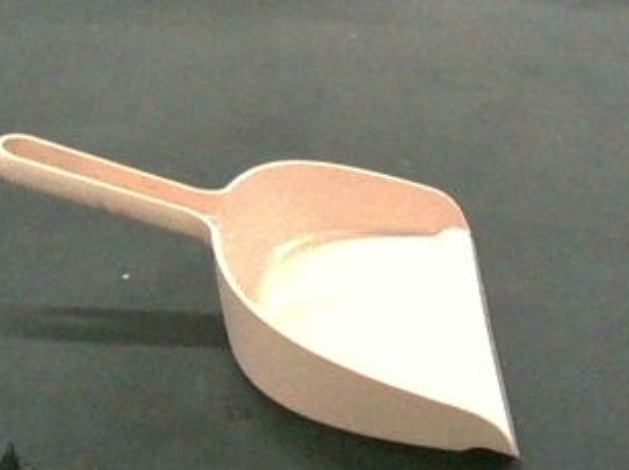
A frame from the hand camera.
Prompt: Kindly provide the distance between the surface at <101, 74> and the tray at <360, 302>. Answer in metres.
Response: 0.573

Prompt: Out of the tray at <360, 302> and the surface at <297, 54>, which one is the farther away?
Response: surface at <297, 54>

Prompt: which one closer to camera, the surface at <393, 442> or the surface at <519, 282>?
Response: surface at <393, 442>

Prompt: Tell me how far it is between the surface at <519, 282> and the surface at <393, 442>. Answer in metres.
Response: 0.190

Prompt: Which has the larger distance to the camera, the surface at <401, 269> or the surface at <101, 74>?
Response: surface at <101, 74>

Prompt: How far off is the surface at <434, 85> from whoever took this picture in metres?
Response: 0.953

